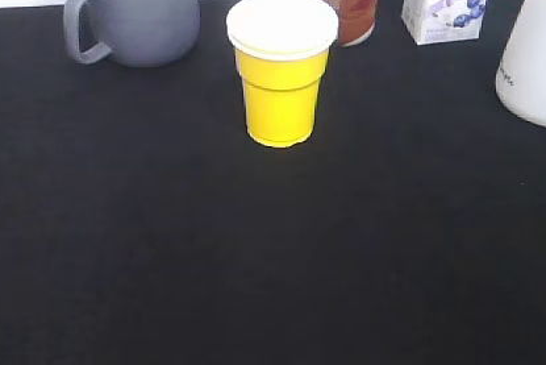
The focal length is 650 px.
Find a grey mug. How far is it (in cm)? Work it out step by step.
Position in the image: (145, 15)
Edge pixels: (63, 21), (199, 21)
Size in pixels = 199 - 63 = 136 px
Real size ~ 11.0 cm
Depth = focal length * real size / size in pixels = 650 * 11.0 / 136 = 52.6 cm
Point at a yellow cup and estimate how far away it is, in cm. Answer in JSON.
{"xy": [283, 33], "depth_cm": 41.0}
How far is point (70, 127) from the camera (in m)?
0.479
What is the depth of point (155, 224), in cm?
40.6
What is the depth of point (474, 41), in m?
0.549
